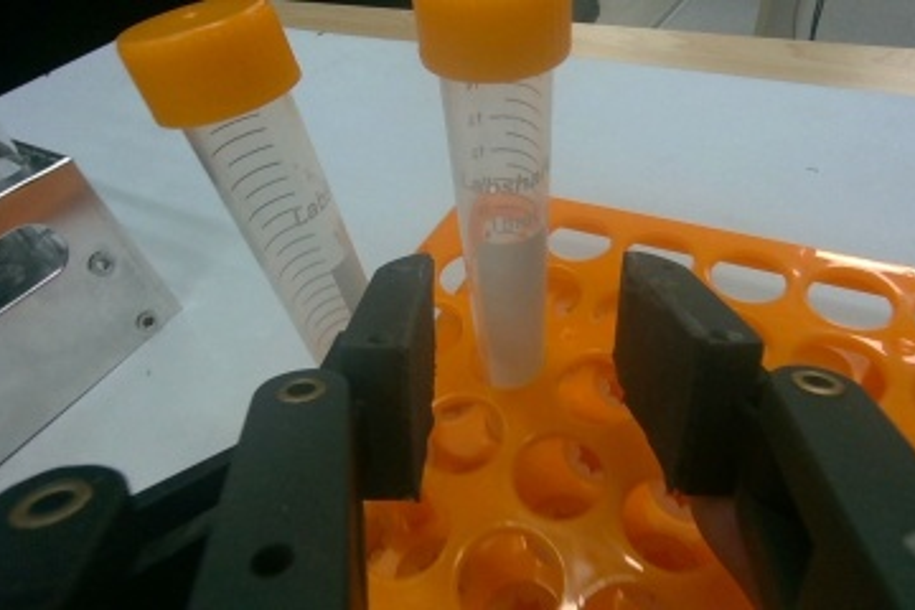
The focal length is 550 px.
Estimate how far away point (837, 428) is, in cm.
6.1
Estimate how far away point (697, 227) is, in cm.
15.1
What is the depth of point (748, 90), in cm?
28.9
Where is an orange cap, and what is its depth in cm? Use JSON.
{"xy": [209, 59], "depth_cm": 6.9}
